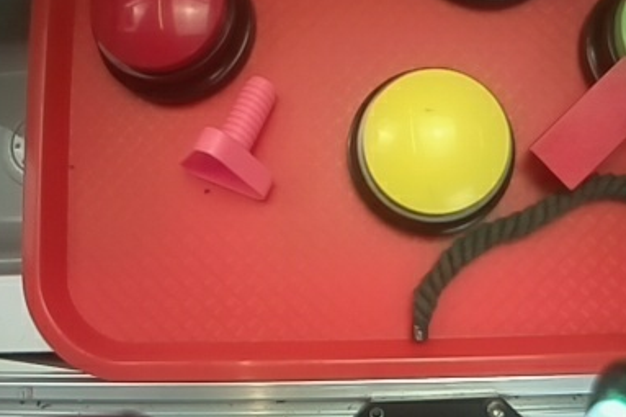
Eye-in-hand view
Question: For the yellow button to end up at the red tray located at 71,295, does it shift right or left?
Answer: left

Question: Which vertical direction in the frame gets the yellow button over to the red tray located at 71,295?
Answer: down

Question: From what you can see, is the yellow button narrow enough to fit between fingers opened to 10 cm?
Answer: Yes

